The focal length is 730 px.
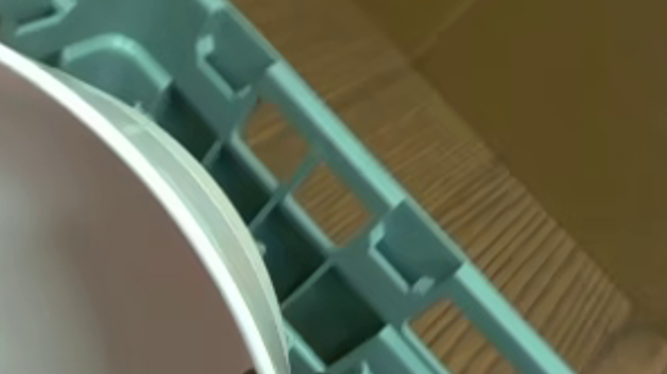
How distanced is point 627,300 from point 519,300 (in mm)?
94

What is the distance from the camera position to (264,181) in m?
0.28

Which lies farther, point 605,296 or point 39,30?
point 605,296

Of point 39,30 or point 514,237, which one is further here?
point 514,237

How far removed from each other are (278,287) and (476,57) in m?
0.23

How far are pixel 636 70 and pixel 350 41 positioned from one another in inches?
6.59

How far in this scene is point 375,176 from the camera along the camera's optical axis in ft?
0.83

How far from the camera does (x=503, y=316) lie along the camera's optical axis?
0.25m

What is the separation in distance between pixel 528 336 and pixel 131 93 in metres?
0.17

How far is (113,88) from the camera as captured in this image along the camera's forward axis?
282 millimetres

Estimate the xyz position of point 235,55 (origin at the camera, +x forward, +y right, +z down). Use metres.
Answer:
(0.264, -0.036, -0.048)

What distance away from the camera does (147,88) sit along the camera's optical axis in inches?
11.08

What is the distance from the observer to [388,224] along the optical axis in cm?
25.6

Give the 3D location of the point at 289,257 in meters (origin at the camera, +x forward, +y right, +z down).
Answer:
(0.284, -0.018, 0.027)

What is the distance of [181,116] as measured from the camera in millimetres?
287

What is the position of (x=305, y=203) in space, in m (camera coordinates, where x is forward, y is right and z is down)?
(0.270, -0.011, 0.006)

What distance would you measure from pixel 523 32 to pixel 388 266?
0.23 meters

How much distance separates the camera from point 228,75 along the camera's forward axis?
268mm

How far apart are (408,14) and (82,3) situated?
10.51 inches

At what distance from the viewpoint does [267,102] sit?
10.70 inches
